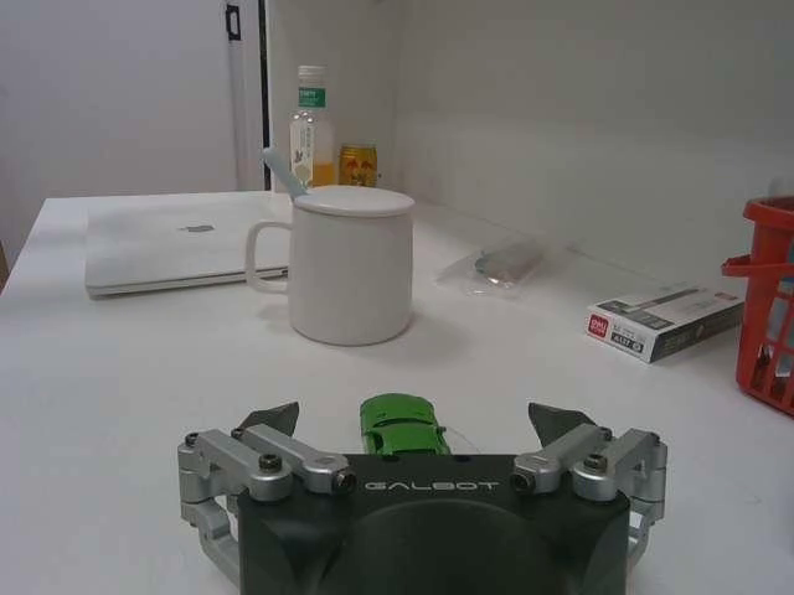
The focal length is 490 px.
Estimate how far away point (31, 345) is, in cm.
31.2
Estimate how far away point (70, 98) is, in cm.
190.3
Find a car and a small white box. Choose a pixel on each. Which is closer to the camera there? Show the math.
Car: at (403, 425), depth ≈ 21.8 cm
Small white box: at (664, 322), depth ≈ 34.8 cm
Depths: 21.8 < 34.8
Closer: car
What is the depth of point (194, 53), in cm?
199.6
